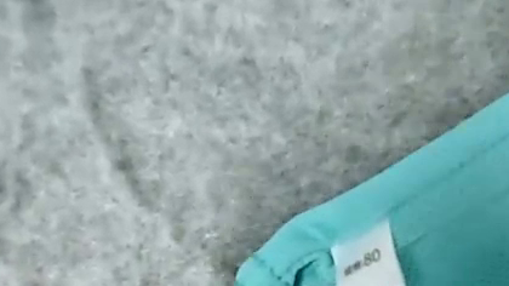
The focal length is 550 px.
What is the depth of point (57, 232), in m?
0.11
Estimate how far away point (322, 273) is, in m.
0.12
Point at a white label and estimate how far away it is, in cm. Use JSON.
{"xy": [369, 267], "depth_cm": 11.1}
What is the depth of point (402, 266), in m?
0.12
